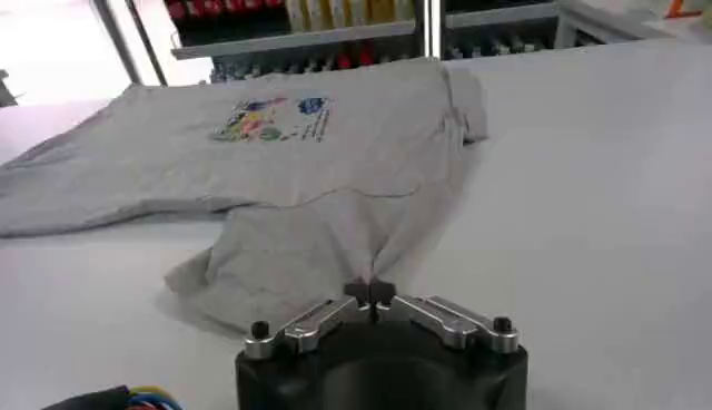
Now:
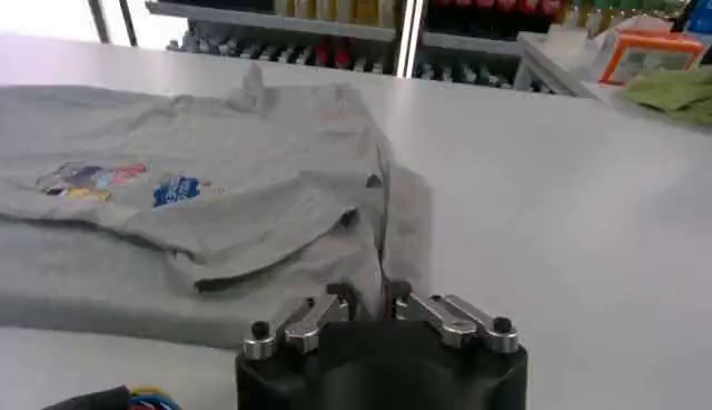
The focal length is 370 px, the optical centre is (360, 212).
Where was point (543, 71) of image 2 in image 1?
[589, 24]
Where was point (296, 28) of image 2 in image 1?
[315, 42]
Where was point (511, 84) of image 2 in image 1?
[549, 46]
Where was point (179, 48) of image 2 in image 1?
[207, 84]
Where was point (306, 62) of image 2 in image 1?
[330, 69]
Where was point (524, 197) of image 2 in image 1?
[623, 165]
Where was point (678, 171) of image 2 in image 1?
out of view
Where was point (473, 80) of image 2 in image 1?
[507, 52]
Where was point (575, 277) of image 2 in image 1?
out of view
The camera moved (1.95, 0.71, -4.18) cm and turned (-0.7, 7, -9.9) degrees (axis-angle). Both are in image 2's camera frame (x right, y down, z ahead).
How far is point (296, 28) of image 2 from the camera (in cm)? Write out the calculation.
Match in image 1: (315, 42)
Lens distortion: small
Corrected for the turn = (315, 42) rotated by (0.7, -7, 9.9) degrees = (299, 24)
Disparity in y = 24 - 28 = -4 px, too small to triangulate
Depth by eye ~ 128.7 cm
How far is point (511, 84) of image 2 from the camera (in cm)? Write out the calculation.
Match in image 1: (549, 46)
Lens distortion: small
Corrected for the turn = (549, 46) rotated by (0.7, -7, 9.9) degrees = (520, 80)
Disparity in x = 520 - 511 = 9 px, too small to triangulate
Depth by eye ~ 136.4 cm
